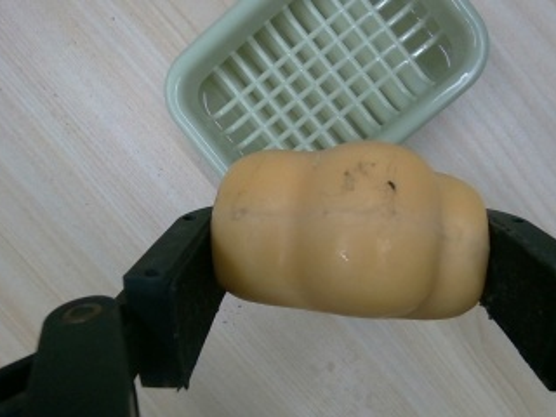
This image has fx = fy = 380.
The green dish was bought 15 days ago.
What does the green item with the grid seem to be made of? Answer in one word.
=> Plastic
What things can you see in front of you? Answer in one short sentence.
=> I see a lumpy yellowish object between my gripper's jaws and a pale green dish with a grid on a wood-grain surface.
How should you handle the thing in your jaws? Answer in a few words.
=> Grip it firmly but gently.
How far back from the lens is the point at x=440, y=44? (in inches) Round it.
=> Roughly 6in.
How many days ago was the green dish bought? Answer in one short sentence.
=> The green dish was bought 15 days ago.
